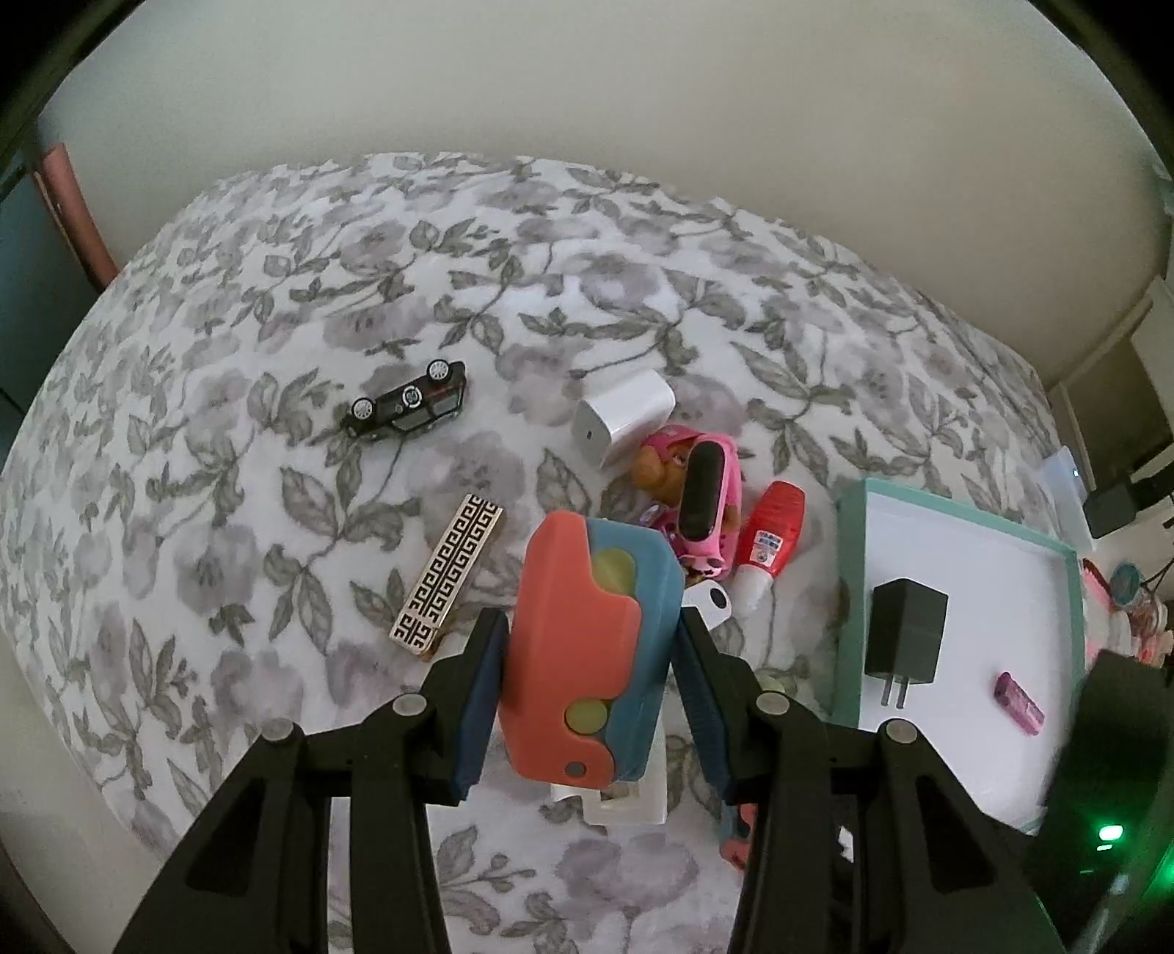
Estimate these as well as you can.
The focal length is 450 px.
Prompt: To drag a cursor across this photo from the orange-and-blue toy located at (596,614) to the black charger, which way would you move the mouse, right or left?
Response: right

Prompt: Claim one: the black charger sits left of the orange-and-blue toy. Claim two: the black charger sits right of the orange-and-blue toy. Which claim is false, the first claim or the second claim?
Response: the first claim

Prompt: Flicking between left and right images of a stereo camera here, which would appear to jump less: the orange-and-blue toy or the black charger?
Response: the black charger

